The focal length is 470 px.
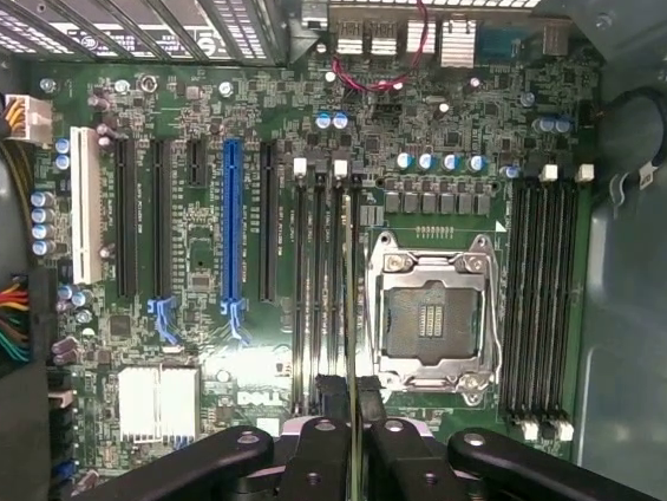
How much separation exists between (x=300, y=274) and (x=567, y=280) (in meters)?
0.156

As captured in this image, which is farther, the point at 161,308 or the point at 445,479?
the point at 161,308

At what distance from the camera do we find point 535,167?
254 millimetres

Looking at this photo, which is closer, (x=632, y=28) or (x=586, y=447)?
(x=632, y=28)

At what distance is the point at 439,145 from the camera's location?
0.874 feet

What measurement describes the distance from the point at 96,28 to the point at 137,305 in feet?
0.486

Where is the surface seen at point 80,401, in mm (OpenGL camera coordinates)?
(-153, -91, -278)

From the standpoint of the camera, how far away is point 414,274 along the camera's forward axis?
26.6cm

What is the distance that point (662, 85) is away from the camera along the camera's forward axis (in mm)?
215

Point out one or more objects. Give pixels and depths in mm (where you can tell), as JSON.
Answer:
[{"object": "white latches", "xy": [301, 170], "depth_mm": 249}, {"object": "processor socket", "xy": [432, 313], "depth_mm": 273}, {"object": "motherboard", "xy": [108, 336], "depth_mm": 274}, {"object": "ram", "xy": [354, 443]}]

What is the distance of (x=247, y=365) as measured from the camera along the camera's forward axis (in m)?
0.277

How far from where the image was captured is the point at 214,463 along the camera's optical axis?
89 mm

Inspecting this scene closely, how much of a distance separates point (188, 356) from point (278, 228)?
93 millimetres

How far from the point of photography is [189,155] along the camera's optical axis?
257 millimetres

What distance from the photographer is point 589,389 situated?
0.894ft

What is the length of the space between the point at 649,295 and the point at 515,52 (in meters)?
0.148

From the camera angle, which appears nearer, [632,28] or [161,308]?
[632,28]

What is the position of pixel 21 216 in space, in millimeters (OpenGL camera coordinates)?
(-179, 19, -263)
